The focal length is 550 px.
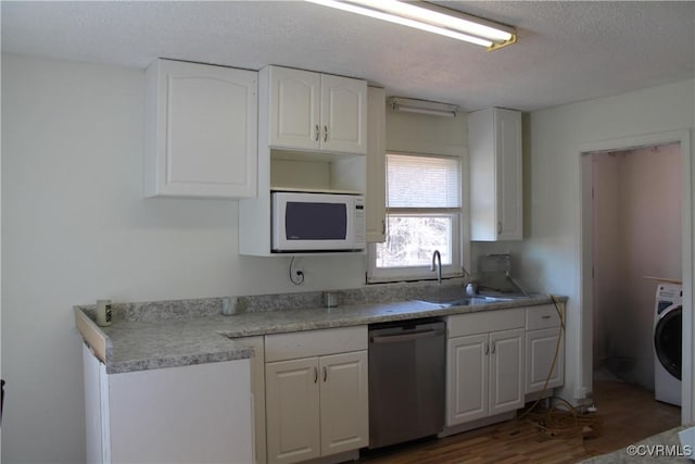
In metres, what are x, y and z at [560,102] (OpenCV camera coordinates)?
(1.60, -0.97, 4.10)

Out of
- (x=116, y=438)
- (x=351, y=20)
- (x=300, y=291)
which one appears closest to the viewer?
(x=116, y=438)

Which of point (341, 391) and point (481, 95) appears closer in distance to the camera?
point (341, 391)

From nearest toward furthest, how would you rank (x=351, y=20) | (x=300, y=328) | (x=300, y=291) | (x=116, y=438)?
(x=116, y=438), (x=351, y=20), (x=300, y=328), (x=300, y=291)

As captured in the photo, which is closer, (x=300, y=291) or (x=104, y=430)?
(x=104, y=430)

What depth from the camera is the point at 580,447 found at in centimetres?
345

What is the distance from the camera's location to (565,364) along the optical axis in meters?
4.22

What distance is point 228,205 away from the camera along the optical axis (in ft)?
11.1

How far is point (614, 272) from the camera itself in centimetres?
519

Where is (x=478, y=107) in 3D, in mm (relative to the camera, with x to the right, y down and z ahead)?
(1006, -960, 4207)

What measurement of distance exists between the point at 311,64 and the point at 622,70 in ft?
6.03

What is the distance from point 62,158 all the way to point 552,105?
11.2 ft

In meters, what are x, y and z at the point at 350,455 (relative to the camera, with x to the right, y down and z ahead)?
(0.02, 1.33, 3.26)

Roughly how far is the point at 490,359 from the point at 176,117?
101 inches

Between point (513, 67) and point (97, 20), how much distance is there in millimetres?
2197

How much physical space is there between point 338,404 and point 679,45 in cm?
263

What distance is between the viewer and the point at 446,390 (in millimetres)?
3592

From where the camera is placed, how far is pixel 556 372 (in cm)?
419

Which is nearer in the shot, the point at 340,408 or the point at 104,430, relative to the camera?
the point at 104,430

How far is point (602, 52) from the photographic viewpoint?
2904 mm

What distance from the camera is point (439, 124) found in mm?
4266

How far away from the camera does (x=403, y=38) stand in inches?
105

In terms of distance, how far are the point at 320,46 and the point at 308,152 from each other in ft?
2.36
